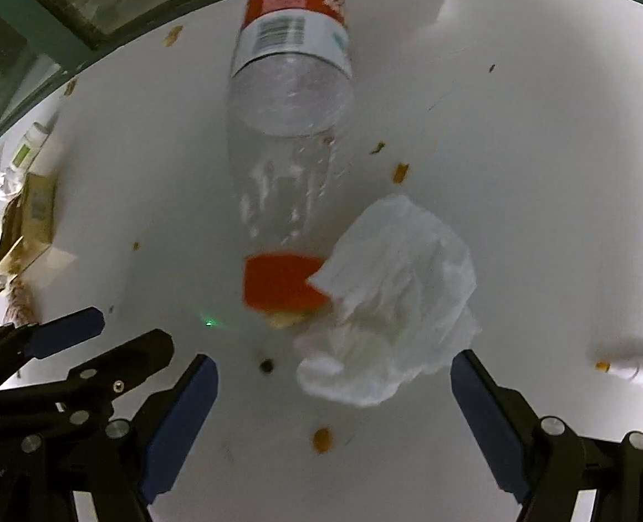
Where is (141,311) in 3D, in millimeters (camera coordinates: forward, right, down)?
(185, -110, 30)

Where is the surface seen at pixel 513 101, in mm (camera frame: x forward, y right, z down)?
(150, 104, -89)

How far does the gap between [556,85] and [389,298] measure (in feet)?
0.54

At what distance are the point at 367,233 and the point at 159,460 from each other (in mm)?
108

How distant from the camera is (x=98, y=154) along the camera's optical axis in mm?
242

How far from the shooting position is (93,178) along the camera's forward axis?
0.23 metres

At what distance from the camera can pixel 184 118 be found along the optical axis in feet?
0.70

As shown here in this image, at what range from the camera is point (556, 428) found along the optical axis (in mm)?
61

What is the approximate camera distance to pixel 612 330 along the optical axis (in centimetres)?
11.1

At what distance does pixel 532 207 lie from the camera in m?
0.14

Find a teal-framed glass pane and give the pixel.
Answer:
(32, 16)

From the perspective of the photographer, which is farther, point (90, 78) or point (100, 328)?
point (90, 78)

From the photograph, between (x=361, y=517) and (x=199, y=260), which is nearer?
(x=361, y=517)

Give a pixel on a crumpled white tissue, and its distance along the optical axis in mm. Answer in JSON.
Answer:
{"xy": [403, 282], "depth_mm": 134}

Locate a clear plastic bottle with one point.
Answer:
[292,72]

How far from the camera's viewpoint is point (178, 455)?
7.6 centimetres

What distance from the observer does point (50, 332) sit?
0.15 m

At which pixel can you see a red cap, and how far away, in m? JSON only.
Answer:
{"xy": [281, 282], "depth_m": 0.118}

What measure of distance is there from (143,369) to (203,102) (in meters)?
0.18

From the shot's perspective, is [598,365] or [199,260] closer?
[598,365]

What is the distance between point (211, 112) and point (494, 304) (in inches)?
8.13
